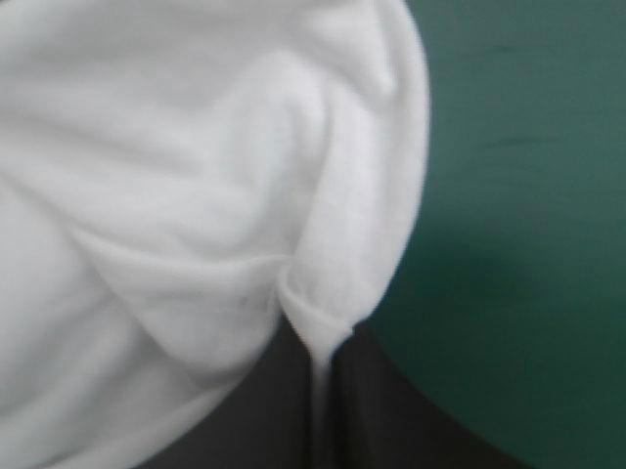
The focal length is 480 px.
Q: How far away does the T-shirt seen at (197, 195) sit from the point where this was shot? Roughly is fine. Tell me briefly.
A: Roughly 11 centimeters from the viewpoint.
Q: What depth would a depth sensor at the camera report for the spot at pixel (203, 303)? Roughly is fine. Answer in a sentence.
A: That's 11 centimeters.
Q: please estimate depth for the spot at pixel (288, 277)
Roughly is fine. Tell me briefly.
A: Roughly 11 centimeters from the viewpoint.
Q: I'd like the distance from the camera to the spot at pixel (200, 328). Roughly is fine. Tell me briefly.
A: Maybe 12 centimeters.
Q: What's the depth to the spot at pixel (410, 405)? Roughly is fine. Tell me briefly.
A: 8 centimeters.
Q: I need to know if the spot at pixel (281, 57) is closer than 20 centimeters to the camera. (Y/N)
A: Y.
